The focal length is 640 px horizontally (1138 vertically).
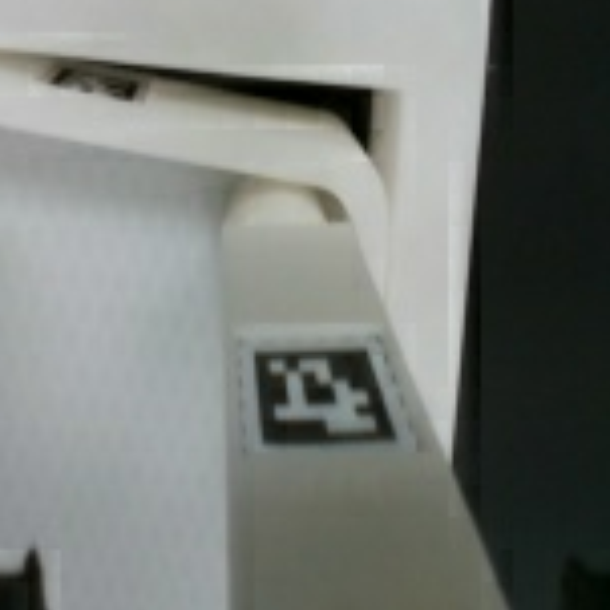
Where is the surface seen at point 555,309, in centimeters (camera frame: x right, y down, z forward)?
(7.6, 0.1, 20.0)

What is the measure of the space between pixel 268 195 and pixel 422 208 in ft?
0.12

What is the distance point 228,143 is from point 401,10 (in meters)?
0.04

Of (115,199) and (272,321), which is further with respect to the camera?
(115,199)

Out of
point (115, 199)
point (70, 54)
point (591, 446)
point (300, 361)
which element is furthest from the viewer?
point (591, 446)

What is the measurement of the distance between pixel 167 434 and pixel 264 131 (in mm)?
67

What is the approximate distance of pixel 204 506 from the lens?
0.20m

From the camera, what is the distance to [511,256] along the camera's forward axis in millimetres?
195

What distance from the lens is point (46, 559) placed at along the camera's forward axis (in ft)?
0.63

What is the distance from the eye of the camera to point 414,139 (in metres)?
0.15

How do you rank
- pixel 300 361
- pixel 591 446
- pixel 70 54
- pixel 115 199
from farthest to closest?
pixel 591 446
pixel 115 199
pixel 70 54
pixel 300 361

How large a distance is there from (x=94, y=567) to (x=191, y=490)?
3.3 centimetres

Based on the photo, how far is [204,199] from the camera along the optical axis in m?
0.18

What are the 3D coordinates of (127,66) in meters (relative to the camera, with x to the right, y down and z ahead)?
(-0.043, -0.033, 0.153)

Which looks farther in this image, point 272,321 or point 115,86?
point 115,86

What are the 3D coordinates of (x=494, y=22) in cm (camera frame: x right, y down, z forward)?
(5.3, -4.5, 18.2)

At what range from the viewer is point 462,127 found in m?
0.16

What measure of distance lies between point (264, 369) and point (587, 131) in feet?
0.42

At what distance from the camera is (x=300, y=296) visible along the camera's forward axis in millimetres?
125

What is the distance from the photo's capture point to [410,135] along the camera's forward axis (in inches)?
6.11

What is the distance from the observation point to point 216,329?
188 mm

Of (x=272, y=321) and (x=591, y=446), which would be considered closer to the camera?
(x=272, y=321)

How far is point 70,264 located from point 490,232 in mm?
123
